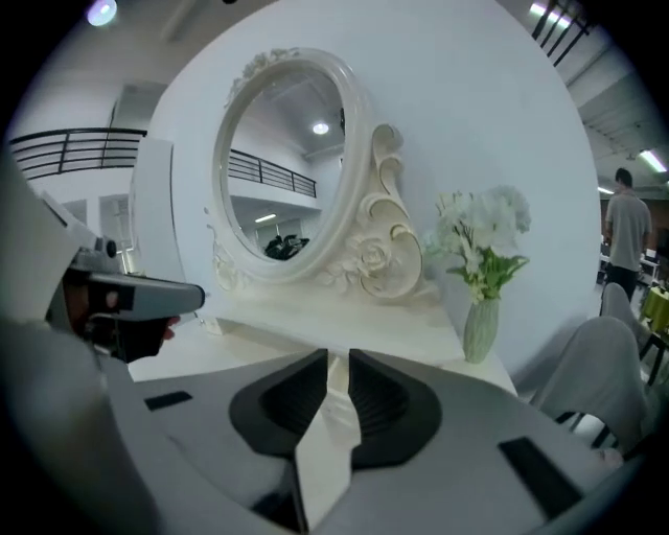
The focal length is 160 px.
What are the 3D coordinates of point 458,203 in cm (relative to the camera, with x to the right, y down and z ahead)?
(15.4, -8.3, 16.1)

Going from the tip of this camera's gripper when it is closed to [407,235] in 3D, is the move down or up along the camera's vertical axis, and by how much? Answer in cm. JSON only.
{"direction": "up", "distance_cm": 10.9}

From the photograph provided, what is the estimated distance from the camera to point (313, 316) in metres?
0.299

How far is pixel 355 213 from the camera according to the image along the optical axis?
0.269m

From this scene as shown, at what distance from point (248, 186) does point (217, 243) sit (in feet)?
12.930

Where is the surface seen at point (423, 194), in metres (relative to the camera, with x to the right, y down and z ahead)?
(0.152, -0.129, 0.238)

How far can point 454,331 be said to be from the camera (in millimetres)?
186

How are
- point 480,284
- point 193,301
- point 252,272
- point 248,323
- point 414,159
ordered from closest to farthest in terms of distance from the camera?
1. point 193,301
2. point 480,284
3. point 414,159
4. point 248,323
5. point 252,272

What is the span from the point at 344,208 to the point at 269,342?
36.9cm

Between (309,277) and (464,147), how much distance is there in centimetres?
40.3

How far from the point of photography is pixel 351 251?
29.3 cm

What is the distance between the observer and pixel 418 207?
24.5 cm

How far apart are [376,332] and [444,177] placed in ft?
0.937

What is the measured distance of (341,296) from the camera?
331 millimetres

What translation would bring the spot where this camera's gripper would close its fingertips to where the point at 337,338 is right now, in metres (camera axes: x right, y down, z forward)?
(0.008, 0.051, 0.120)

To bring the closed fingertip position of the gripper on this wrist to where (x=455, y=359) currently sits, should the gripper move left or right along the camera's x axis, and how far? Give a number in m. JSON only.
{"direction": "right", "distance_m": 0.148}

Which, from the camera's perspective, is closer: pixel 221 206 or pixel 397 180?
pixel 397 180

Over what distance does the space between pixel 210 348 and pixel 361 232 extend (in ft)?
1.649

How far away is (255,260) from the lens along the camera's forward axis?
412 millimetres

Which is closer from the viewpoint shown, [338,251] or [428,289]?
[428,289]

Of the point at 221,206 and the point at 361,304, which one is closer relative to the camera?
the point at 361,304

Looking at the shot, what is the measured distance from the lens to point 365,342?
20.8 cm

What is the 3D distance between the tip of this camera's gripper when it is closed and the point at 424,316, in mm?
207

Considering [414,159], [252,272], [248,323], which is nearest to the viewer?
[414,159]

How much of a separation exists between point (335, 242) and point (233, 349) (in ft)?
1.247

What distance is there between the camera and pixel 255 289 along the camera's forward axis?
44.3 cm

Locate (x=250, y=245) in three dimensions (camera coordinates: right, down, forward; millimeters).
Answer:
(-267, -75, 455)
